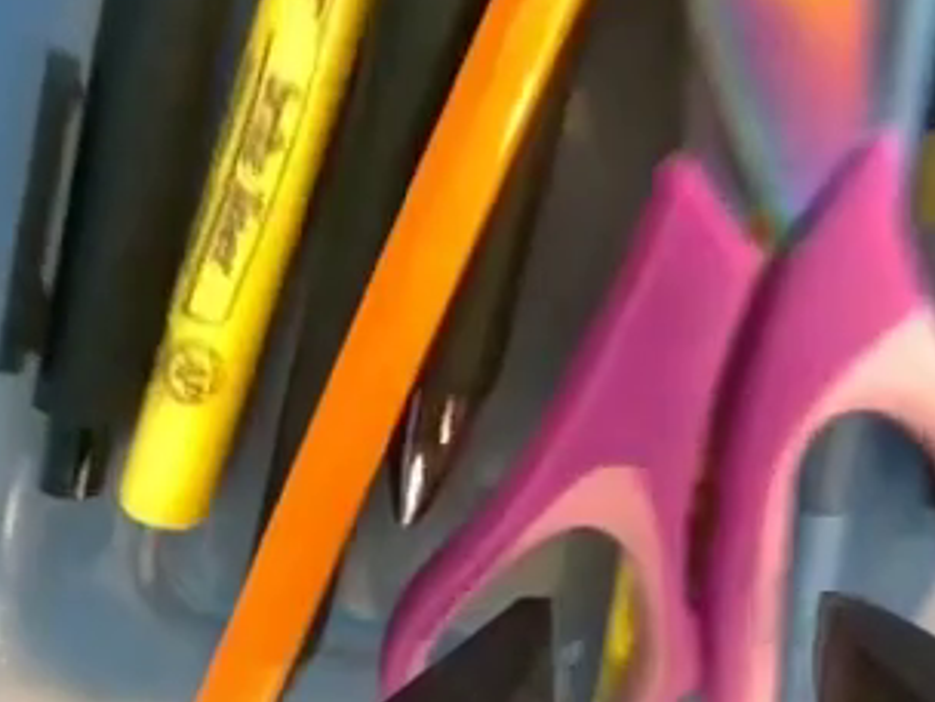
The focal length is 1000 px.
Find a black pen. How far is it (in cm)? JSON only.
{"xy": [84, 321], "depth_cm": 10.0}
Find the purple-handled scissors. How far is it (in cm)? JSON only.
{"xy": [776, 346], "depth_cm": 10.5}
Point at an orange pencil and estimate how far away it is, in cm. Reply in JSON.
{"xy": [241, 691], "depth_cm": 10.7}
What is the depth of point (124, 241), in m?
0.098
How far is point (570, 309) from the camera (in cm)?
11.5
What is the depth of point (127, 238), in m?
0.098
